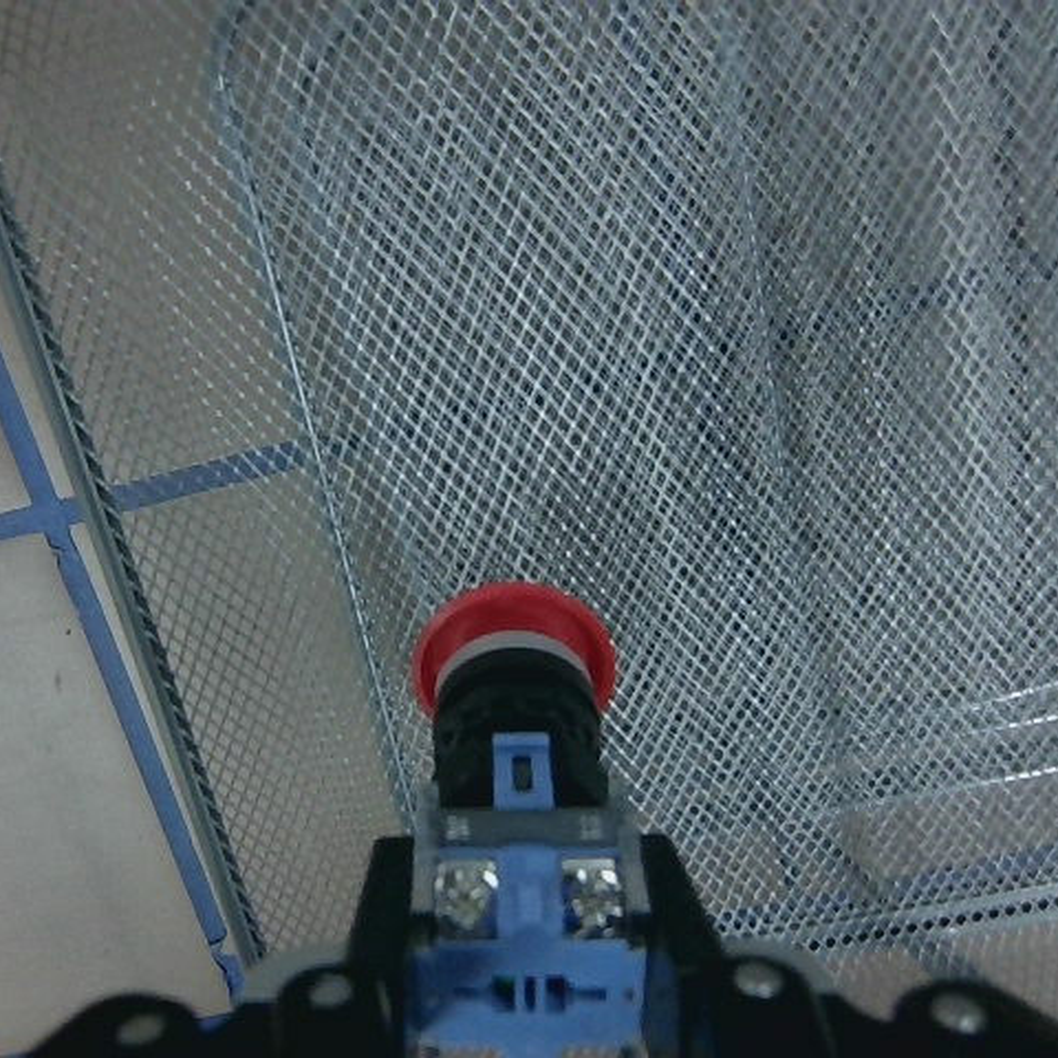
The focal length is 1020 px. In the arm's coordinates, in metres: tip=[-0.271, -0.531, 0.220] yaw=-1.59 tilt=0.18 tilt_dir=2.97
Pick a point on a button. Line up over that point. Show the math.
Button: at (510, 664)
Where the gripper would land: (492, 530)
Offset right in the image ≈ -0.001 m
Offset up in the image ≈ 0.027 m (as if seen from straight overhead; perspective puts the point's pixel below the landing spot)
Image right, in the arm's axes = (cos(yaw), sin(yaw)) = (cos(-1.59), sin(-1.59)) = (-0.019, -1.000)
Image up, in the arm's axes = (-sin(yaw), cos(yaw)) = (1.000, -0.019)
Move = offset right × image right + offset up × image up = -0.001 × (-0.019, -1.000) + 0.027 × (1.000, -0.019) = (0.027, 0.000) m
Target = tip + move = (-0.271, -0.531) + (0.027, 0.000) = (-0.244, -0.531) m
Distance to move = √(0.027² + 0.000²) = 0.027 m
Lined up before moving (within 0.02 m)? 0.027 ≥ 0.02, so no
